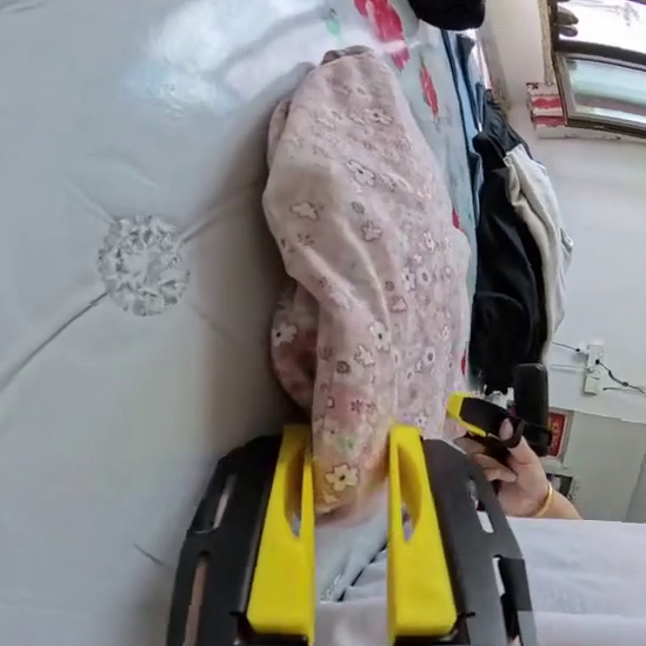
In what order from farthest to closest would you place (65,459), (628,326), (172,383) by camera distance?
(628,326) > (172,383) > (65,459)

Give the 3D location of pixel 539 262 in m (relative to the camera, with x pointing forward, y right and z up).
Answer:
(0.712, 0.513, 0.179)

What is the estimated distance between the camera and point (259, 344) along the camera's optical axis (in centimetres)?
11.5

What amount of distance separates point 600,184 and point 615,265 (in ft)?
1.669

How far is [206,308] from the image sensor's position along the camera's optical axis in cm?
9.7

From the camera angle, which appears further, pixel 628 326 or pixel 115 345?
pixel 628 326

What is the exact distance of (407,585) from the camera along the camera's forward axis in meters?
0.053

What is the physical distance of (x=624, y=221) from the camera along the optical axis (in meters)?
1.430

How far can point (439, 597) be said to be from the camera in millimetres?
49

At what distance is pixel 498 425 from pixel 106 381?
13.84 inches

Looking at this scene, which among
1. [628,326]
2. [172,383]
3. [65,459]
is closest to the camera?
[65,459]

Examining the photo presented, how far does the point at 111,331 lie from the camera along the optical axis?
0.236 ft

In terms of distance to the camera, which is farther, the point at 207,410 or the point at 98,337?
the point at 207,410

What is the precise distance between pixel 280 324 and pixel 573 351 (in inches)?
82.11

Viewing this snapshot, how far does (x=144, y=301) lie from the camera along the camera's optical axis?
80 millimetres

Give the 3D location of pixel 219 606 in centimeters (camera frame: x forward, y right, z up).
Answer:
(4.9, -2.4, -5.6)

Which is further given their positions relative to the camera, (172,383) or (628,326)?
(628,326)

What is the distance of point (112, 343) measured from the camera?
7.2cm

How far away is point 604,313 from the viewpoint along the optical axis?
150.3cm

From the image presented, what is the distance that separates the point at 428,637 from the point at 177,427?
82mm

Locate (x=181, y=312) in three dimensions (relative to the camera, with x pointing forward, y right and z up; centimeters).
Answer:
(9.0, -3.9, 0.5)

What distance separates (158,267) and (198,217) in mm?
20

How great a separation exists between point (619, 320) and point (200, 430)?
218.2 cm
